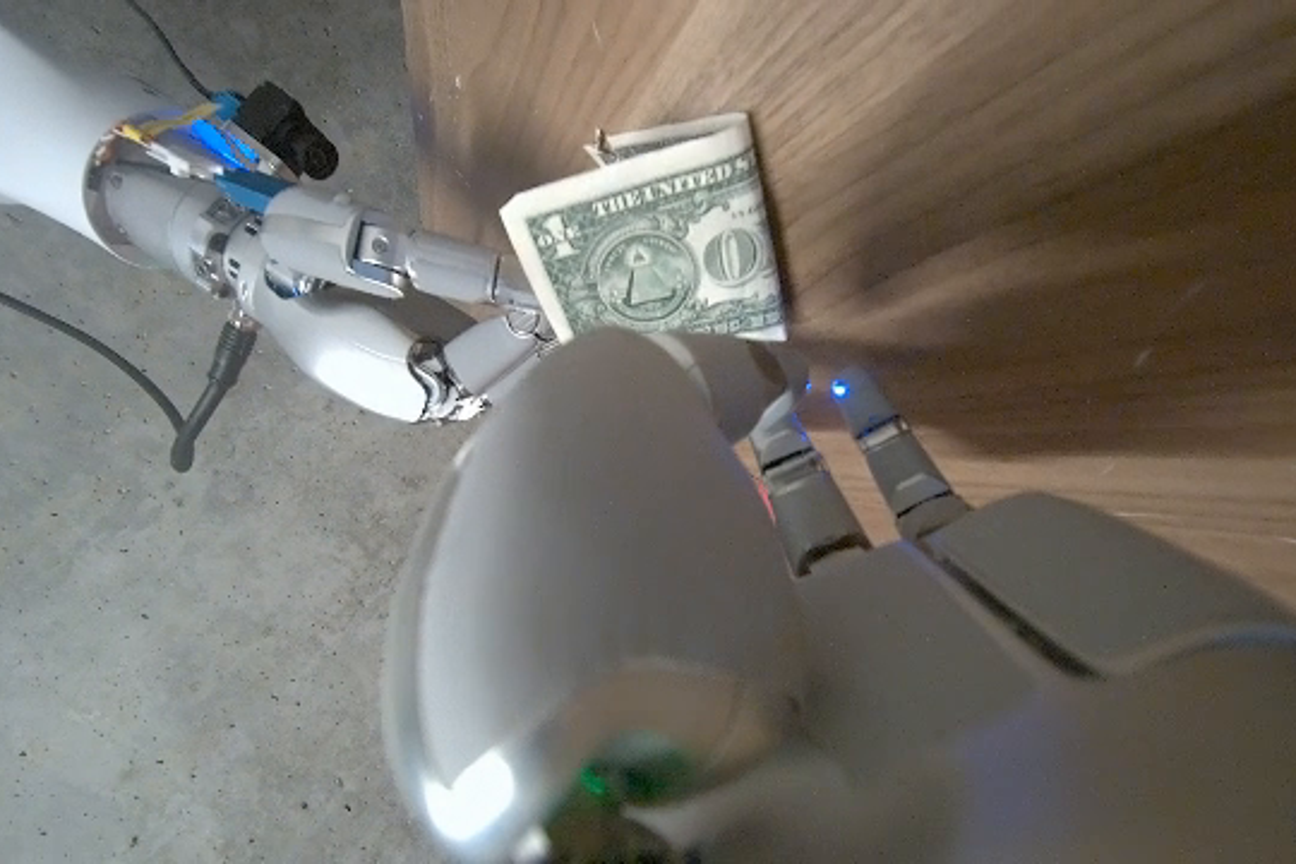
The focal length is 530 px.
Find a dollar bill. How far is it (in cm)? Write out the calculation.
Pixel: (639, 236)
Edge pixels: (521, 260), (765, 225)
Size in pixels = √((765 − 521)² + (260 − 225)²) = 246 px
Real size ≈ 7.7 cm
Depth = focal length × real size / size in pixels = 530 × 7.7 / 246 = 16.6 cm
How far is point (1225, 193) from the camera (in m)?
0.088
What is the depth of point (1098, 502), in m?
0.152
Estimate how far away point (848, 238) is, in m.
0.149
